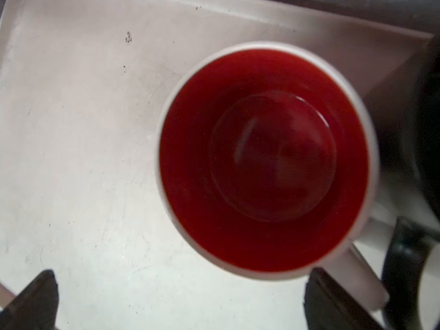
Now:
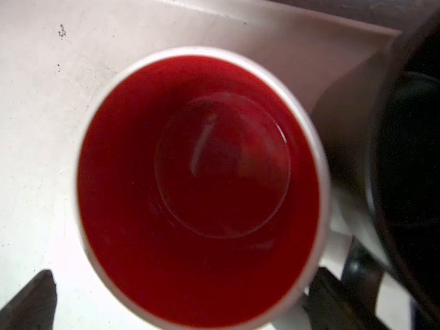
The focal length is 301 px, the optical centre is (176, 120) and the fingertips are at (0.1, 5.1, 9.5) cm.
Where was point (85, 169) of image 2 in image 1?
[164, 150]
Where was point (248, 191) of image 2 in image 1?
[295, 179]
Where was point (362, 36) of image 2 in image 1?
[403, 41]
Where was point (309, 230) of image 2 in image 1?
[353, 209]
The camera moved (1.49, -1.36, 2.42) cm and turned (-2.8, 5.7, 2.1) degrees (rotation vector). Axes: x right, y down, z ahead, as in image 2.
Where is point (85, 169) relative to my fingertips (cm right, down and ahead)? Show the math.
Same point in image 1: (164, 150)
Lens distortion: small
Without the rotation = (164, 150) rotated by (2.8, -5.7, -2.1) degrees = (135, 136)
Disparity in x = 135 - 85 = 50 px
Pixels from centre = 135 - 176 = -41 px
Depth = (focal length × move right - pixels from centre × move ahead) / disparity = (301 × 1.49 - (-41) × 2.42) / 50 = (448.49 - (-99.22)) / 50 = 547.71 / 50 = 11.0 cm
Right of the camera ≈ -3.3 cm
Down from the camera ≈ 1.6 cm
From the fingertips = (right, down, depth) - fingertips = (-3.3, 1.6, 11.0) - (0.1, 5.1, 9.5) = (-3.4, -3.5, 1.5) cm
Would closing now pinch that exact spot? no
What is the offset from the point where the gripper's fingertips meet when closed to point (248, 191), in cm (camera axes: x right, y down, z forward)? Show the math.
Same point in image 1: (295, 179)
Lens distortion: small
Without the rotation = (295, 179) rotated by (2.8, -5.7, -2.1) degrees = (263, 158)
Disparity in y = 158 - 191 = -33 px
Pixels from centre = 158 - 120 = 38 px
Depth = (focal length × move down - pixels from centre × move ahead) / disparity = (301 × (-1.36) - 38 × 2.42) / (-33) = (-409.36 - 91.96) / (-33) = -501.32 / (-33) = 15.2 cm
Right of the camera ≈ 3.6 cm
Down from the camera ≈ 3.3 cm
From the fingertips = (right, down, depth) - fingertips = (3.6, 3.3, 15.2) - (0.1, 5.1, 9.5) = (3.5, -1.8, 5.7) cm
Would closing now pinch that exact spot? no
